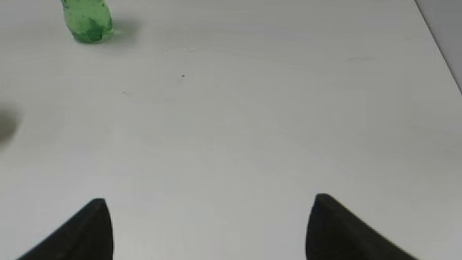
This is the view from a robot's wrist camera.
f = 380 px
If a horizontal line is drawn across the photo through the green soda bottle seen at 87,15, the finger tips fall below it.
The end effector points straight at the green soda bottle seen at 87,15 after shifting 149 mm left and 27 mm up.
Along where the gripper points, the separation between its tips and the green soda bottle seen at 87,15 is 412 mm.
